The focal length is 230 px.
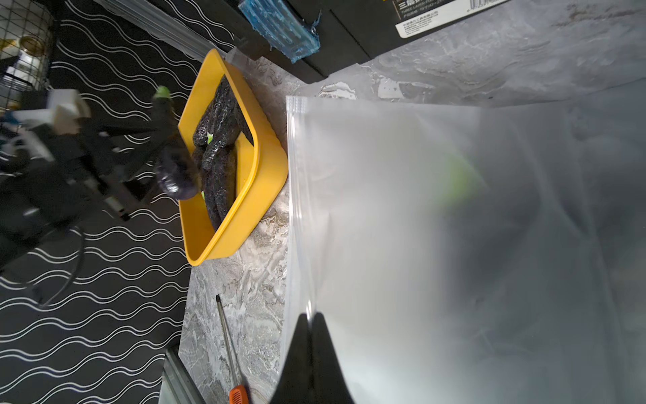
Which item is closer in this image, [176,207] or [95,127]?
[95,127]

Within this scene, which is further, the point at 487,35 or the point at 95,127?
the point at 95,127

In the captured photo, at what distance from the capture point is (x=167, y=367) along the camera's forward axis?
1.751 ft

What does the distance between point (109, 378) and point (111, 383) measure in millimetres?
12

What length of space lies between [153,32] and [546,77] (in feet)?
2.364

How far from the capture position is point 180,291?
0.576m

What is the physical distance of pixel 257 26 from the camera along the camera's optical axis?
8.55 inches

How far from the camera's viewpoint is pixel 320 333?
3.13 inches

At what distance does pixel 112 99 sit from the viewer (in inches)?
19.16

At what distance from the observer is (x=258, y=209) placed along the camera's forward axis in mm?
328

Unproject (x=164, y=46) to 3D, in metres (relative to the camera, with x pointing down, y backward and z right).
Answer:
(-0.347, -0.557, -0.366)

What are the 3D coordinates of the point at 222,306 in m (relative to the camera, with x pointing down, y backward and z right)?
(0.186, -0.414, -0.165)

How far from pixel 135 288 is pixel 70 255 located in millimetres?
133

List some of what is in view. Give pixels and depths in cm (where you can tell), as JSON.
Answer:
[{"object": "yellow tray", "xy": [251, 216], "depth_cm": 33.3}, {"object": "worktop", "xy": [245, 279], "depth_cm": 37.8}, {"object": "zip-top bag", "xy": [419, 209]}]

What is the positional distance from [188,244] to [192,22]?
0.491 m

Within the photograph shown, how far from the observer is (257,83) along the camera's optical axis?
44.8 cm

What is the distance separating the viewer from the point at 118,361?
0.487 metres

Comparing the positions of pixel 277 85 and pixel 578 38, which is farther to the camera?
pixel 277 85
